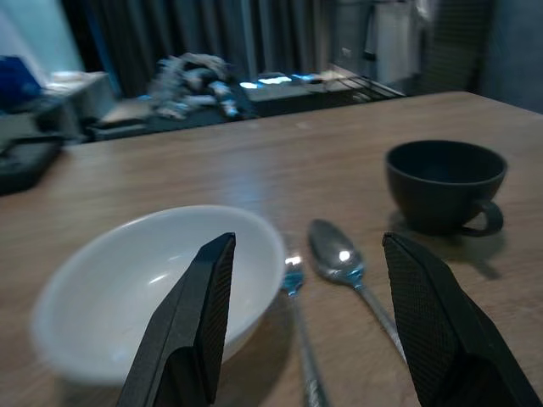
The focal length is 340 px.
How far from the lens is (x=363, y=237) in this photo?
307 millimetres

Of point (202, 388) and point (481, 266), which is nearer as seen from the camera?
point (202, 388)

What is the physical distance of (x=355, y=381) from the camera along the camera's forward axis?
18.9cm

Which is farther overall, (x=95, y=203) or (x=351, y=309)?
(x=95, y=203)

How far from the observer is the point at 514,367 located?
6.3 centimetres

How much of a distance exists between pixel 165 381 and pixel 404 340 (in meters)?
0.062

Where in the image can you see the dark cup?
(445, 185)

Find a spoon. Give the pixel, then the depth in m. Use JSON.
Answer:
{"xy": [344, 263], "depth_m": 0.272}

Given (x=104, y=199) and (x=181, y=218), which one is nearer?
(x=181, y=218)

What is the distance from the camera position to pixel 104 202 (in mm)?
425

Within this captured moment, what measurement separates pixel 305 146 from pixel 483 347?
1.568ft

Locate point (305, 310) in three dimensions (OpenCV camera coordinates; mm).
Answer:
(23, 78, 237)

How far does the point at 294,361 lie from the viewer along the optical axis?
0.671ft

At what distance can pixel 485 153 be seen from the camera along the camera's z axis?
306 millimetres

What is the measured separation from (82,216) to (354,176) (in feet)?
1.061

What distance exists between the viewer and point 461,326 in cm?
6.9

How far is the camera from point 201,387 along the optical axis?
72 millimetres

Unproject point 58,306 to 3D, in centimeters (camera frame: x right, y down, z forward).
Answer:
(-13.2, 6.7, 21.2)

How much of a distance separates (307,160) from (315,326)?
0.946ft
